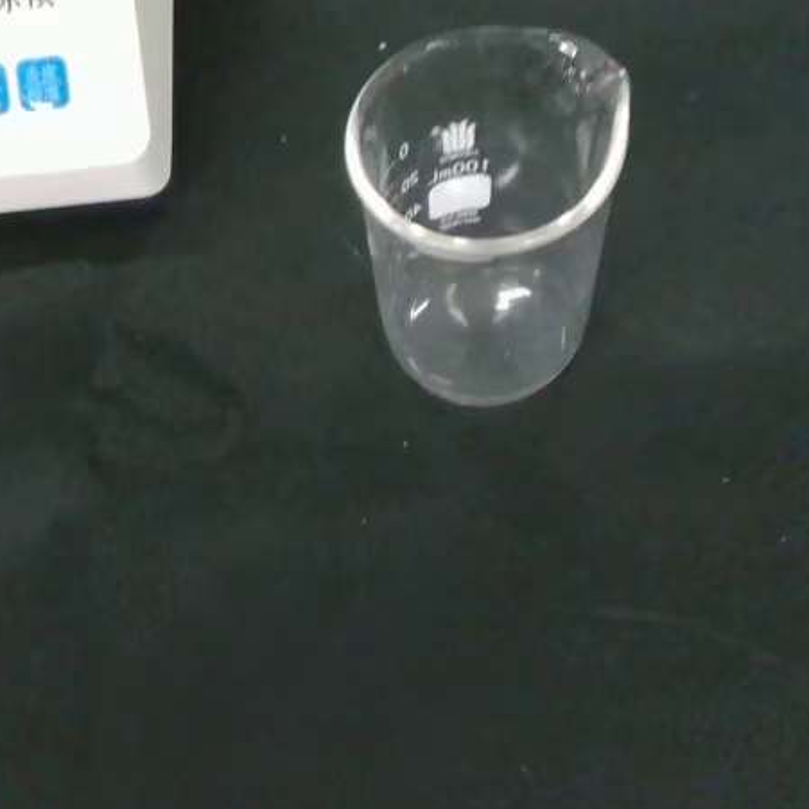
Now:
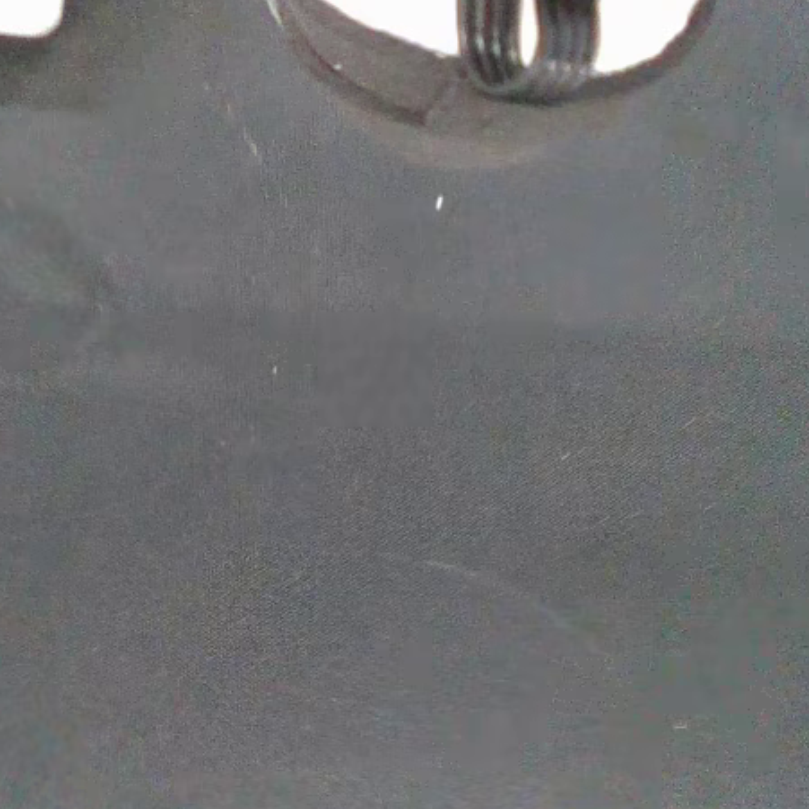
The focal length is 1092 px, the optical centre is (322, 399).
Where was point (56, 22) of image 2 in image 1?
[167, 184]
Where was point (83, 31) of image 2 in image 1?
[192, 189]
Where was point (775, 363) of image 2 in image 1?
out of view
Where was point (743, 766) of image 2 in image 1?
out of view
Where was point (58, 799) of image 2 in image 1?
out of view
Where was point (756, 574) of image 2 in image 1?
out of view
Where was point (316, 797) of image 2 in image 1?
out of view
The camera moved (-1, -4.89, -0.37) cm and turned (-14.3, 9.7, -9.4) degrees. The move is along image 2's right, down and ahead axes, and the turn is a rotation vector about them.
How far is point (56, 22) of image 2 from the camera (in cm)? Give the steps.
Same point in image 1: (167, 184)
Lens distortion: small
Corrected for the turn = (167, 184) rotated by (14.3, -9.7, 9.4) degrees = (15, -178)
Disparity in y = -178 - 22 = -200 px
Pixels from centre = -178 - 399 = -577 px
Depth = (focal length * move down - pixels from centre * move ahead) / disparity = (1092 * (-4.89) - (-577) * (-0.37)) / (-200) = (-5339.88 - 213.49) / (-200) = -5553.37 / (-200) = 27.8 cm
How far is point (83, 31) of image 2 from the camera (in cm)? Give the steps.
Same point in image 1: (192, 189)
Lens distortion: small
Corrected for the turn = (192, 189) rotated by (14.3, -9.7, 9.4) degrees = (44, -165)
Disparity in y = -165 - 31 = -196 px
Pixels from centre = -165 - 399 = -564 px
Depth = (focal length * move down - pixels from centre * move ahead) / disparity = (1092 * (-4.89) - (-564) * (-0.37)) / (-196) = (-5339.88 - 208.68) / (-196) = -5548.56 / (-196) = 28.3 cm
